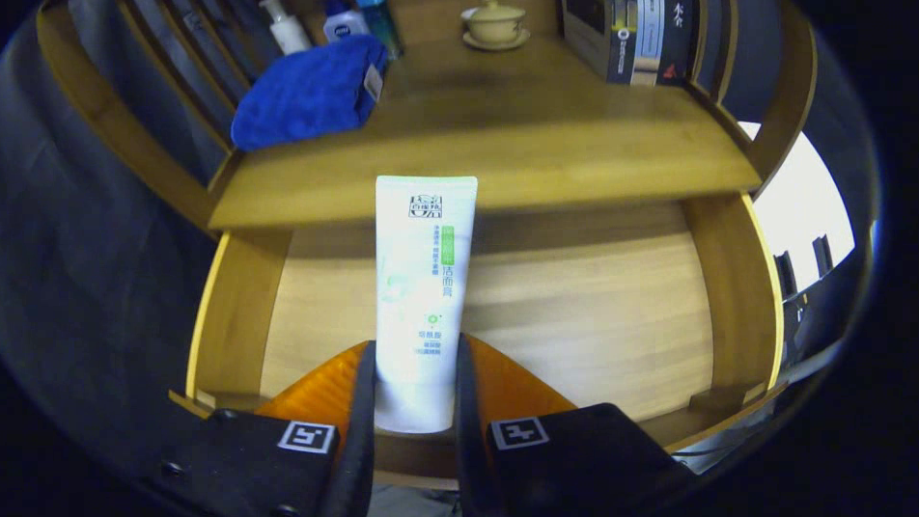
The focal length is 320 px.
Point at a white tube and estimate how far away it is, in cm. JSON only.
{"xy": [421, 294], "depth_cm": 11.8}
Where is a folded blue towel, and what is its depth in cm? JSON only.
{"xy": [312, 93], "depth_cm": 29.9}
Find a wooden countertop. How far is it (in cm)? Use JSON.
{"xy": [506, 140], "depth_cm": 26.4}
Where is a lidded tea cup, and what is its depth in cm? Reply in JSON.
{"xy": [495, 21], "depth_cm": 31.6}
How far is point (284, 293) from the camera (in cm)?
35.1
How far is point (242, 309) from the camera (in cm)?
28.8
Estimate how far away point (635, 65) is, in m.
0.246
